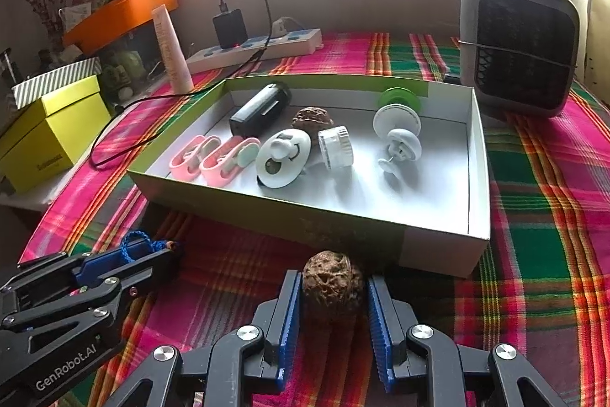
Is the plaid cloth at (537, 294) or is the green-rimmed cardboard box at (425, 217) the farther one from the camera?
green-rimmed cardboard box
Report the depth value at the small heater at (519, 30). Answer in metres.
0.160
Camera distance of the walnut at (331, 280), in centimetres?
10.8
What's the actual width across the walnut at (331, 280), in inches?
1.0
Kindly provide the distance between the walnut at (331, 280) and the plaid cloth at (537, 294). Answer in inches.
4.3
